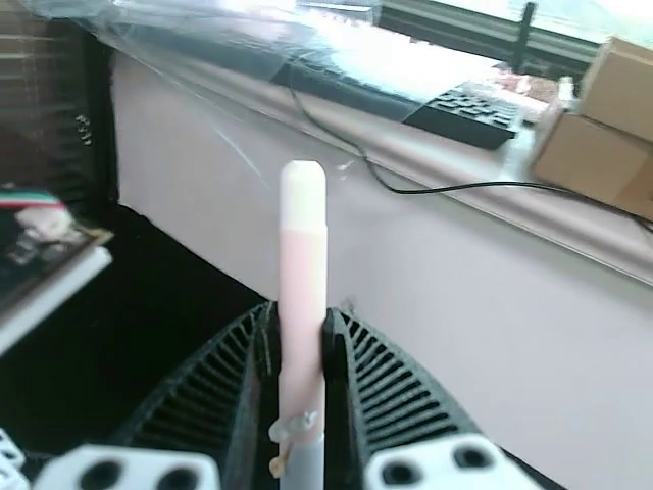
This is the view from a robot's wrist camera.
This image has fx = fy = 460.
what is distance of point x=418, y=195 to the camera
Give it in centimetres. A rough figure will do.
40 cm
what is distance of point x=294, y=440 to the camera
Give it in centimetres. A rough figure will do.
14 cm
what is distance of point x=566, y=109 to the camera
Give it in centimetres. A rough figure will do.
31 cm
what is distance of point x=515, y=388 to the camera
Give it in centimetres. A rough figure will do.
44 cm
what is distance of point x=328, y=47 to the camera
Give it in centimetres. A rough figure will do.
45 cm
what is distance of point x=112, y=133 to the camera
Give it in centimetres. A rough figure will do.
57 cm
